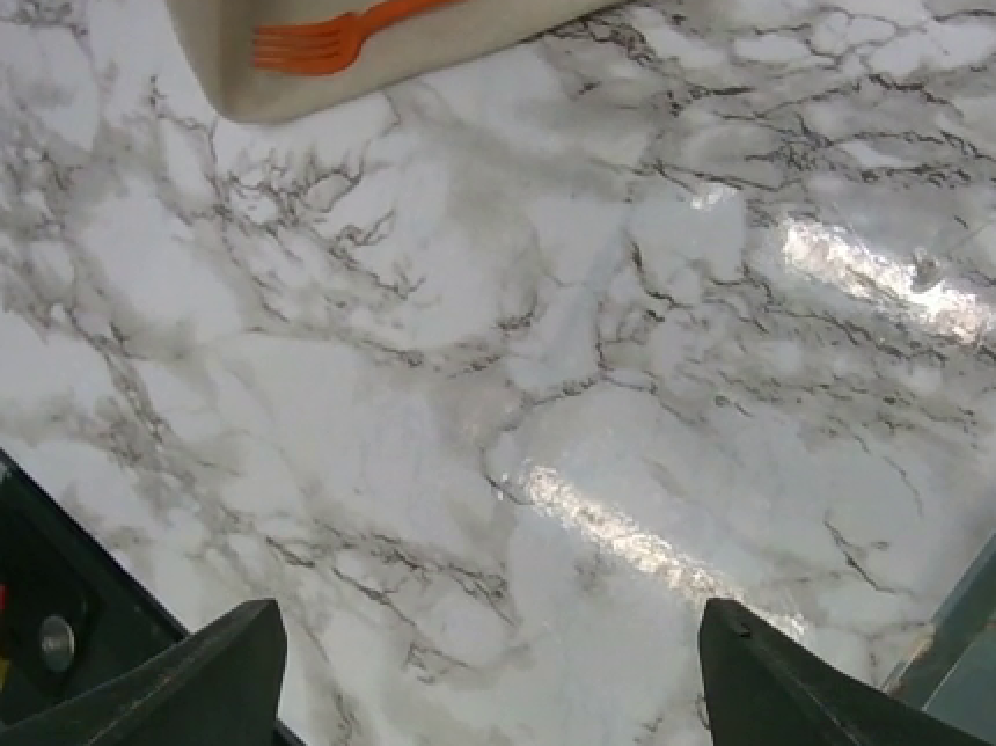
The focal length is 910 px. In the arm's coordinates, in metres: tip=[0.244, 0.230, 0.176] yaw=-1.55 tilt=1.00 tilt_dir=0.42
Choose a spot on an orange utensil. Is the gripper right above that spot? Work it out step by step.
Orange utensil: pixel (299, 47)
Spot straight below the gripper: (770, 571)
Offset right in the image ≈ -0.181 m
Offset up in the image ≈ 0.208 m
Image right, in the arm's axes = (cos(yaw), sin(yaw)) = (cos(-1.55), sin(-1.55)) = (0.021, -1.000)
Image up, in the arm's axes = (-sin(yaw), cos(yaw)) = (1.000, 0.021)
Move = offset right × image right + offset up × image up = -0.181 × (0.021, -1.000) + 0.208 × (1.000, 0.021) = (0.204, 0.185) m
New position = tip + move = (0.244, 0.230) + (0.204, 0.185) = (0.448, 0.415) m
Length of the move = √(0.204² + 0.185²) = 0.275 m
Lined up (within 0.02 m)? 0.275 ≥ 0.02, so no
